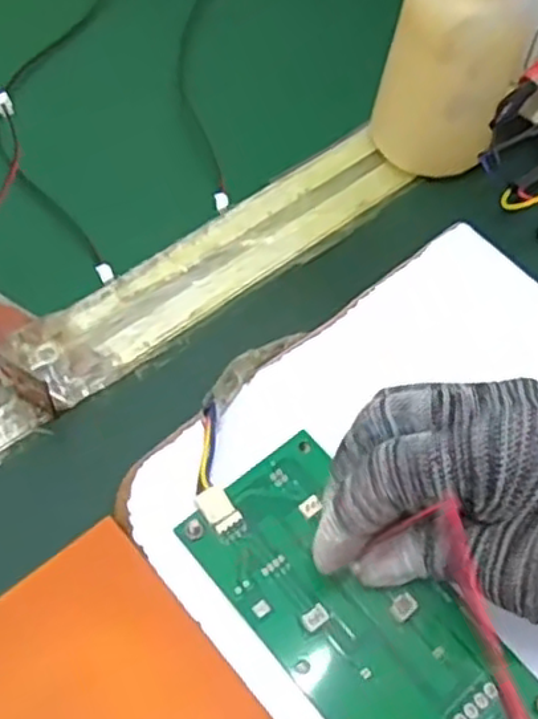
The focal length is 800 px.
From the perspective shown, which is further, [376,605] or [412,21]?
[412,21]

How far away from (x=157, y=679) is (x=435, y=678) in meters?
0.096

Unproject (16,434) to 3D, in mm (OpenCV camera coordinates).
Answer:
(-105, 31, 335)

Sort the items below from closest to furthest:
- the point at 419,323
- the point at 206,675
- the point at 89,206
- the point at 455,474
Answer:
the point at 455,474 → the point at 206,675 → the point at 419,323 → the point at 89,206

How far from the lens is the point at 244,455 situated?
313 millimetres

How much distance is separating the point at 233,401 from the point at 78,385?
7.1cm

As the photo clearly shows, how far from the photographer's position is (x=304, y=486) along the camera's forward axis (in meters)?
0.309

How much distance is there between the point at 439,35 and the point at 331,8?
8.13 inches

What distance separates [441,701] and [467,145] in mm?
255

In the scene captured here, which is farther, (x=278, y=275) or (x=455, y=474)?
(x=278, y=275)

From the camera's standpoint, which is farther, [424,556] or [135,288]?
[135,288]

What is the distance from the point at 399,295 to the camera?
1.178 feet

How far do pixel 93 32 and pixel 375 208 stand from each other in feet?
0.772

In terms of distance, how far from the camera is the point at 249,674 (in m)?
0.274

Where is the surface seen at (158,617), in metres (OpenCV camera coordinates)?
(-0.039, 0.091, 0.282)

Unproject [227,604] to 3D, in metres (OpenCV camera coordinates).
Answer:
(-0.015, 0.087, 0.286)

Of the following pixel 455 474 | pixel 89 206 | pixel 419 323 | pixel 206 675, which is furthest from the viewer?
pixel 89 206

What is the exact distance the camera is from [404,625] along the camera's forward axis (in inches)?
11.15

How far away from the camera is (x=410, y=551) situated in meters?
0.276

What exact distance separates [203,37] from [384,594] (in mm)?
397

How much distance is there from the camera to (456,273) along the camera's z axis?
36.5 cm

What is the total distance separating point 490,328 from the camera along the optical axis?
0.357 meters

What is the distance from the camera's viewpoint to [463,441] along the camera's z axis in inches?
9.64
